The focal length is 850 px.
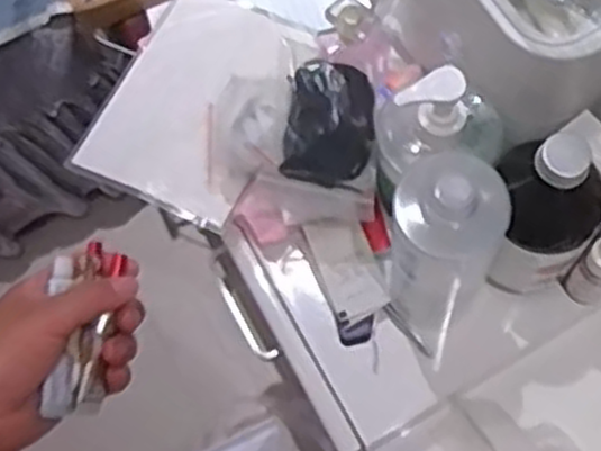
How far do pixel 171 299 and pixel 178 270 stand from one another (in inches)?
2.13

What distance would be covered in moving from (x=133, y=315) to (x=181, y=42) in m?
0.274

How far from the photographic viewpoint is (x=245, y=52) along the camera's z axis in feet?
2.250

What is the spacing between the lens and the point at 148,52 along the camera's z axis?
2.242ft

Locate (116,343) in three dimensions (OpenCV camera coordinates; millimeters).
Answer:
(-100, 64, 485)

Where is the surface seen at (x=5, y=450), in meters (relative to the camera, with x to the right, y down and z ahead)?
(-0.146, 0.111, 0.447)

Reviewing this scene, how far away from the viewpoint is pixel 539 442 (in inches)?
24.86

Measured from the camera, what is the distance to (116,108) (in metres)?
0.669

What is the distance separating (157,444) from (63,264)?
2.965 feet

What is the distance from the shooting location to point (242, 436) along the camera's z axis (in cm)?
134.9

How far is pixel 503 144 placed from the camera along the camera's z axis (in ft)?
1.768

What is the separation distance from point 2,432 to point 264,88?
0.280m

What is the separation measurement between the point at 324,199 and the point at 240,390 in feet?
2.769

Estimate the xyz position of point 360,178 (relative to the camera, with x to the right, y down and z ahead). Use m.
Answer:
(0.042, -0.033, 0.585)

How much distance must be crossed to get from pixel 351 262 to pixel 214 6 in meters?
0.245

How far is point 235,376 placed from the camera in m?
1.394

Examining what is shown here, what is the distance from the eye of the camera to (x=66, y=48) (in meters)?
1.163

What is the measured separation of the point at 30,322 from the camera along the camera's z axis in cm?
45.6
